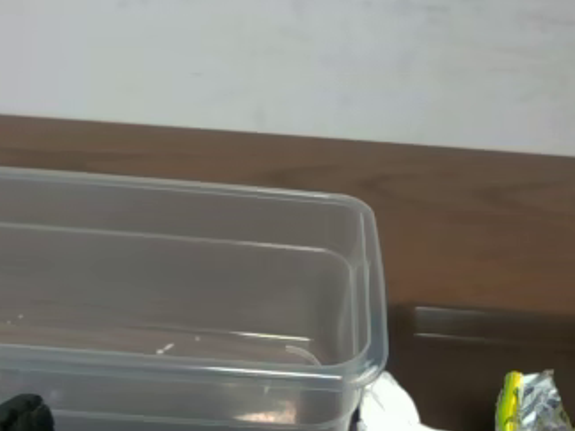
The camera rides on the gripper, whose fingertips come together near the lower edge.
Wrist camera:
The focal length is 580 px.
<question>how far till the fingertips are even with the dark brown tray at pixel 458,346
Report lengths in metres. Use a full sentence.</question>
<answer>The approach depth from the fingertips to the dark brown tray at pixel 458,346 is about 0.213 m.</answer>
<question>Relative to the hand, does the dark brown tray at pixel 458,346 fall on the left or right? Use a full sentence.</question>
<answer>To reach the dark brown tray at pixel 458,346, the hand has to go right.</answer>
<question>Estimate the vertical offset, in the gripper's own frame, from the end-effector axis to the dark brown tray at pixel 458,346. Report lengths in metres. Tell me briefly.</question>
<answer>Shift 0.153 m down.</answer>
